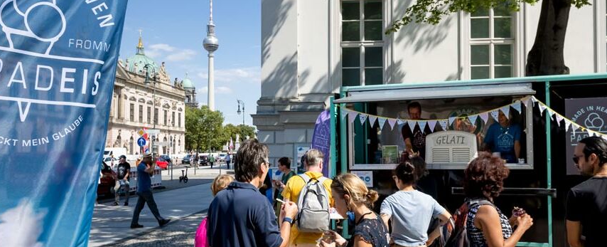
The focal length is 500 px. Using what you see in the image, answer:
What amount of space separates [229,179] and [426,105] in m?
3.66

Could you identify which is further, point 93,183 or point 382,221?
point 382,221

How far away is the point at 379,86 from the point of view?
671 cm

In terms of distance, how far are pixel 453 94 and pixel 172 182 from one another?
25.8m

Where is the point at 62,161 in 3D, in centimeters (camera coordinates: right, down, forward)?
(-96, 15, 201)

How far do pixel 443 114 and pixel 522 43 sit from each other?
685cm

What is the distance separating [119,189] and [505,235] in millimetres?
17507

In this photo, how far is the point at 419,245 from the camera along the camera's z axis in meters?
4.24

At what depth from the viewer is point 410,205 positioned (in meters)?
4.29

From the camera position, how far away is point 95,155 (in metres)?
2.06

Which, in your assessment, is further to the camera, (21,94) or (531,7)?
(531,7)

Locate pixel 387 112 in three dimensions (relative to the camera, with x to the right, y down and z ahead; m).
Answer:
(1.24, -0.16, 7.42)

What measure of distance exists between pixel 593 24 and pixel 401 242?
1126cm

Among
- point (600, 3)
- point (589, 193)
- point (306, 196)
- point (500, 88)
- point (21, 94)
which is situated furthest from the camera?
point (600, 3)

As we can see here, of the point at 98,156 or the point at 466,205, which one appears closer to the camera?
the point at 98,156

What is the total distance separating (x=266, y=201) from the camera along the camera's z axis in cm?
311

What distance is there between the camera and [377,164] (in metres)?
6.97

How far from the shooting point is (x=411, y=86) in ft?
21.6

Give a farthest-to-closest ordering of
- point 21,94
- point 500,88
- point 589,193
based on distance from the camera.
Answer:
point 500,88 → point 589,193 → point 21,94

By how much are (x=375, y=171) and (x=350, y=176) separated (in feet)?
12.0

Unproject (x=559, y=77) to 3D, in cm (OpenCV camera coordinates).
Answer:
(312, -56, 606)

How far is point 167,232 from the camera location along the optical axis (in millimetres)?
11142

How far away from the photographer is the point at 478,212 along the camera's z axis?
319 centimetres
